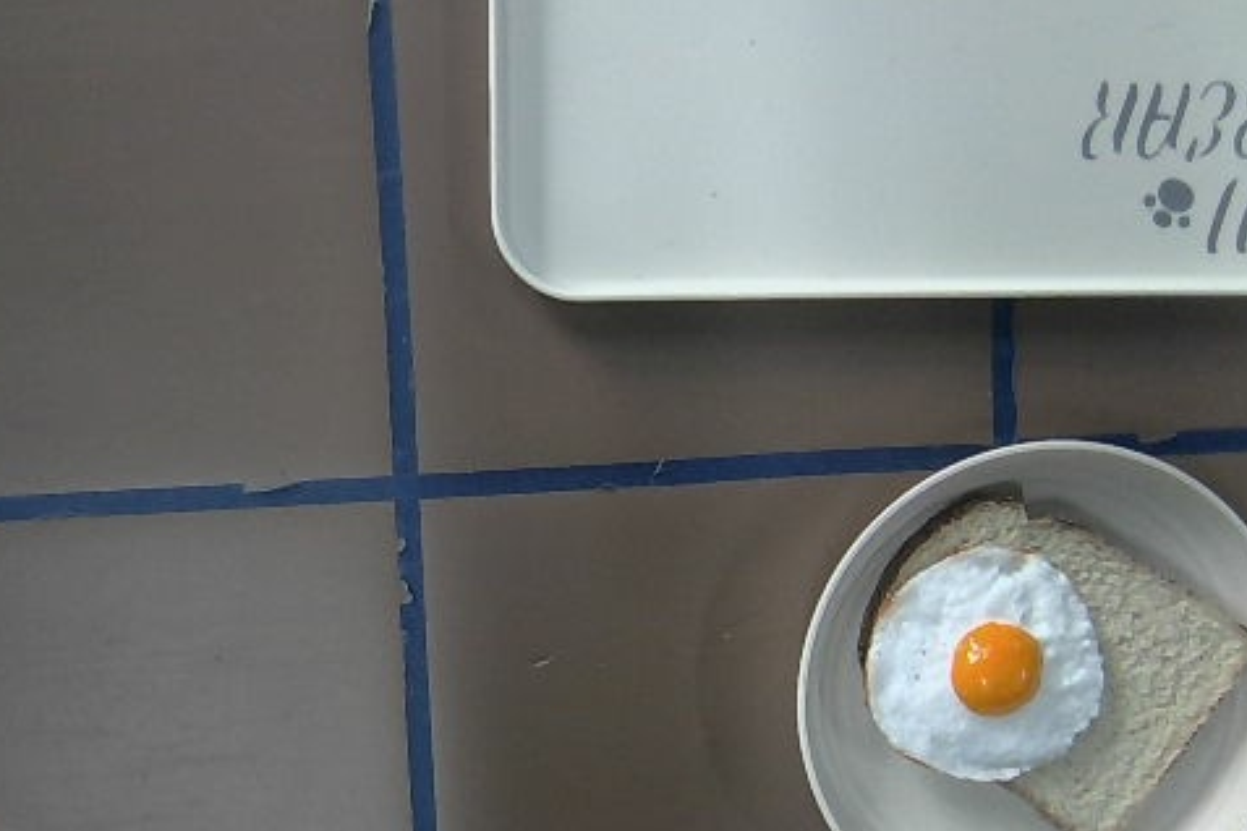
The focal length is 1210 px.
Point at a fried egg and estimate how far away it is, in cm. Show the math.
Position in the image: (984, 665)
Edge pixels: (873, 714), (1088, 620)
Span in the image = sqrt((1088 - 873)^2 + (714 - 620)^2) = 235 px
Actual span ≈ 9.0 cm
Depth = focal length * actual span / span in the image = 1210 * 9.0 / 235 = 46.3 cm
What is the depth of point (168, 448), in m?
0.479
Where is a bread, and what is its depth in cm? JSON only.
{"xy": [1177, 651], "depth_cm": 47.2}
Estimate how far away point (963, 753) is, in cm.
46.8
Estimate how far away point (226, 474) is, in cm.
48.1
